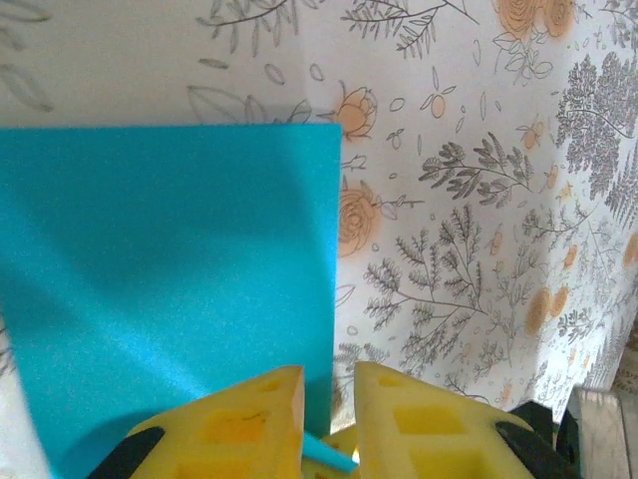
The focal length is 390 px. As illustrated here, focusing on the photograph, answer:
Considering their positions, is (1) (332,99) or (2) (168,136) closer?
(2) (168,136)

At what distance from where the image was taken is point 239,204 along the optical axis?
116 mm

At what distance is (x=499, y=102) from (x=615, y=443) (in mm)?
156

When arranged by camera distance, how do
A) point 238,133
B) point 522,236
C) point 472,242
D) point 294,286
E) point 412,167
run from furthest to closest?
1. point 522,236
2. point 472,242
3. point 412,167
4. point 294,286
5. point 238,133

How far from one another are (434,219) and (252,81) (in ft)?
0.353

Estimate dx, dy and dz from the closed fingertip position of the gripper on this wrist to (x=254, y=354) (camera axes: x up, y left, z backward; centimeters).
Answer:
(-0.6, 2.5, -4.2)

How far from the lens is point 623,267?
420mm

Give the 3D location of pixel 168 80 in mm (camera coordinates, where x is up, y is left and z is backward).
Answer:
(41, 39, -98)

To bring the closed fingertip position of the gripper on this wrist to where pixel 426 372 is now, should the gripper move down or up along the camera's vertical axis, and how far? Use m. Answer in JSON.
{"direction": "down", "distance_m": 0.039}

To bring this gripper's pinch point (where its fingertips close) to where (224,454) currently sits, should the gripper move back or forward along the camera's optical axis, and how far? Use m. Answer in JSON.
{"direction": "back", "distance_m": 0.035}

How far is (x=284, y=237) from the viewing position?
129 millimetres

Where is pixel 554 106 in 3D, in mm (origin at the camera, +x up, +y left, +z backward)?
(80, -138, -229)

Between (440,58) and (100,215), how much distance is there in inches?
5.44

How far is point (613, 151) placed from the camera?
31.1cm

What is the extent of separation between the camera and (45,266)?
9.0 cm

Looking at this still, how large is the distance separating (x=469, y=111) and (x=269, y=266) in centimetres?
12.0

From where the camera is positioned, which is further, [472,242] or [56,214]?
[472,242]

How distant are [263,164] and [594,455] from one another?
0.370ft

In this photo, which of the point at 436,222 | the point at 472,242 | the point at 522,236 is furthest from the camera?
the point at 522,236

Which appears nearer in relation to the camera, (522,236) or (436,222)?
(436,222)

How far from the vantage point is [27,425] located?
97 millimetres

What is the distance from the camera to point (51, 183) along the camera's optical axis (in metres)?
0.086

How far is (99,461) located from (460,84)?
19.1 centimetres

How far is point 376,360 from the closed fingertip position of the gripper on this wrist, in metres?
0.094

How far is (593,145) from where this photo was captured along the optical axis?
11.07 inches

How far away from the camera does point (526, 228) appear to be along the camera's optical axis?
0.246m

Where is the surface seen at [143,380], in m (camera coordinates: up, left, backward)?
(-0.041, 0.052, -0.113)
